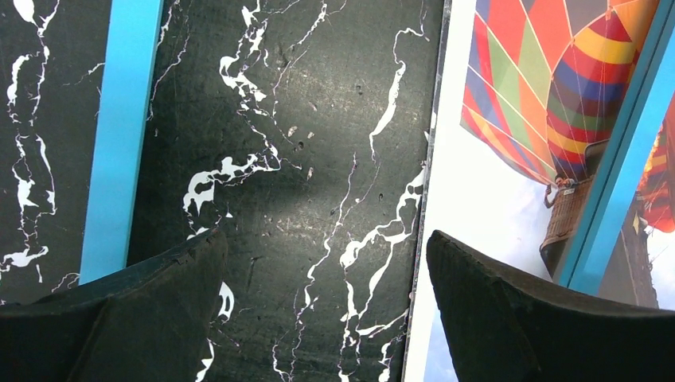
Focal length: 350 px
- Do you think pixel (493, 358) or pixel (534, 36) is closer to the camera?
= pixel (493, 358)
- Do you think pixel (176, 201) or pixel (454, 344) is closer to the camera?
= pixel (454, 344)
- Do you think pixel (645, 321) or pixel (423, 297) is closer to the camera?
= pixel (645, 321)
- Distance of pixel (223, 244) from camera < 0.089 m? Yes or no?
= No.
